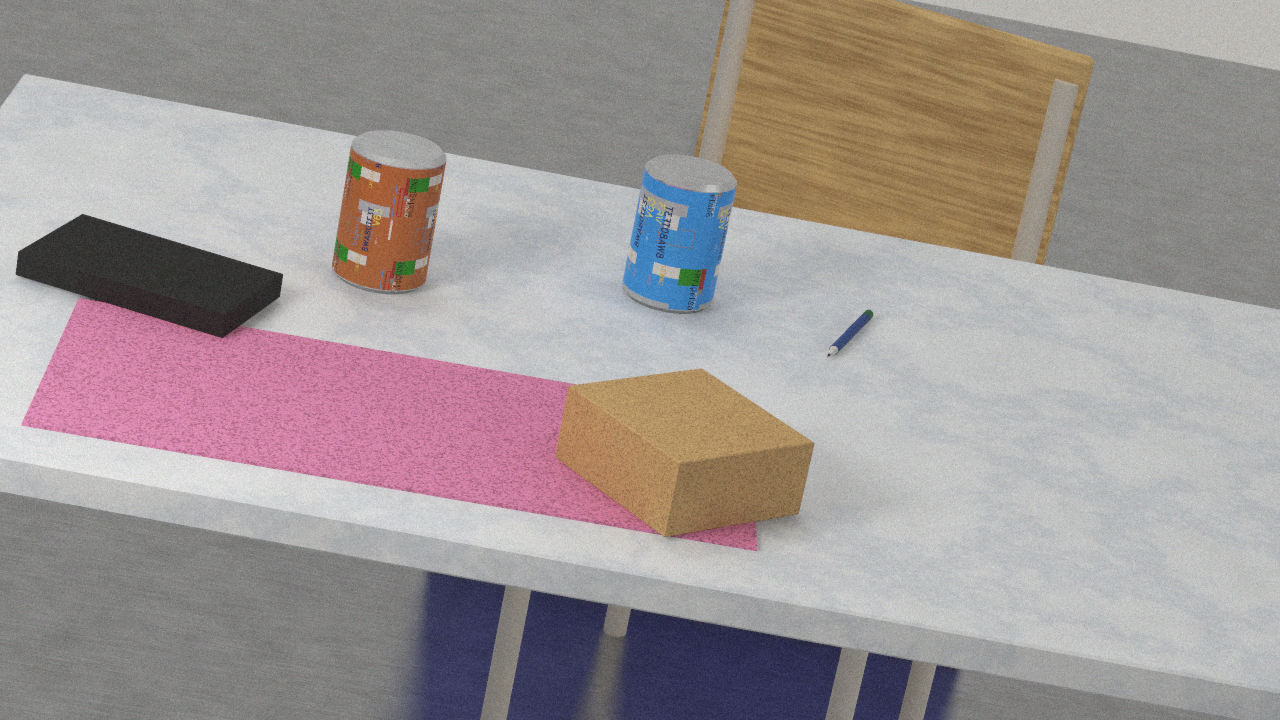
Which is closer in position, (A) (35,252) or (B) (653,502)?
(B) (653,502)

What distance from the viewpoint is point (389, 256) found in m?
2.514

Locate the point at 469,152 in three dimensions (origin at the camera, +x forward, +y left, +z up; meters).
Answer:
(5.513, 0.286, 0.348)

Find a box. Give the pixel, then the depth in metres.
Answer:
[150,275], 2.419 metres

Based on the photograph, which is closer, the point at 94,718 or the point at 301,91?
the point at 94,718

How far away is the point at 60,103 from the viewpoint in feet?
9.166

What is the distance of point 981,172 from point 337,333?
1.356 metres

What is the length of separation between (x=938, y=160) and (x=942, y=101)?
0.068 metres

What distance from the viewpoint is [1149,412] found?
259.8 centimetres

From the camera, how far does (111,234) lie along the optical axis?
2479 mm

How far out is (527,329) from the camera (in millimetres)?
2518

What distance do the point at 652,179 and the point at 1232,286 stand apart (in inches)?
125.52

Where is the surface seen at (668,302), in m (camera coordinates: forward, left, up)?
(2.598, -0.023, 0.045)

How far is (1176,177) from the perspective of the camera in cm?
612.0

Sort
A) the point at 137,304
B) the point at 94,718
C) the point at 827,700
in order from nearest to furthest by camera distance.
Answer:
the point at 137,304, the point at 94,718, the point at 827,700

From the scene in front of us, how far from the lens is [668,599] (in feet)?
7.113

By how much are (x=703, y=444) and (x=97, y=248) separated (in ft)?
1.700

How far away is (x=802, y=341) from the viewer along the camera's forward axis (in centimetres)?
260.2
